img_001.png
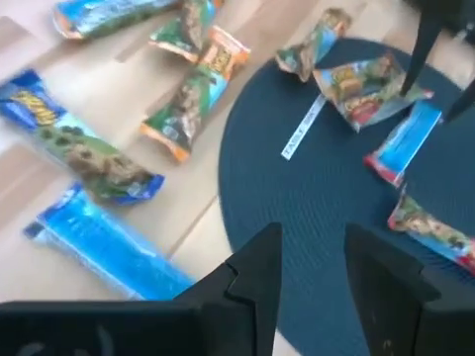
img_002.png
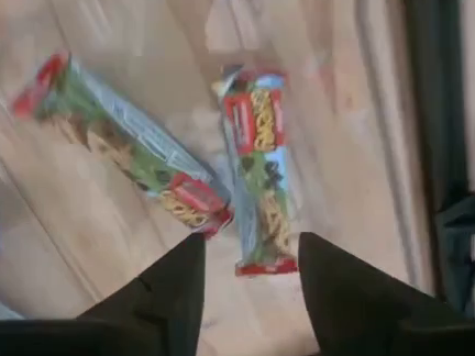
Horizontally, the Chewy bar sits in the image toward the left.
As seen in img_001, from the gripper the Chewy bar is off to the left.
